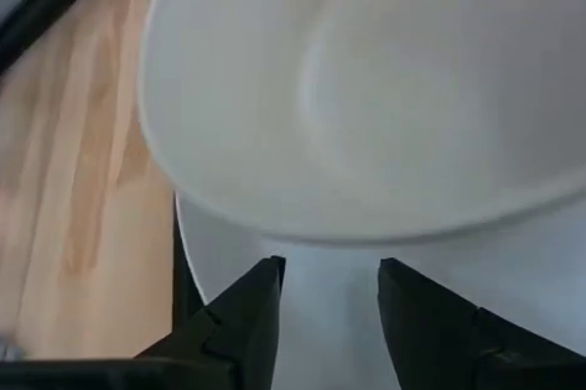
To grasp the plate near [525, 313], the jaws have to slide right.
